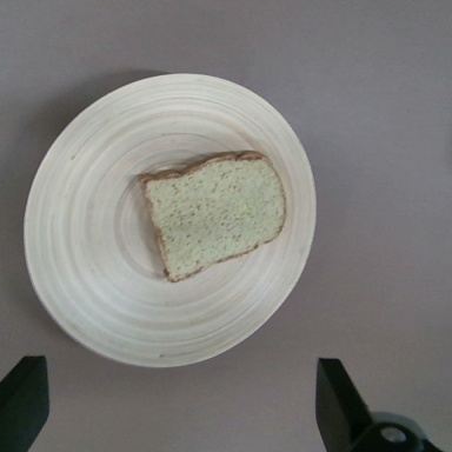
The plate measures 306 millimeters across.
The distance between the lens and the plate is 461 millimeters.
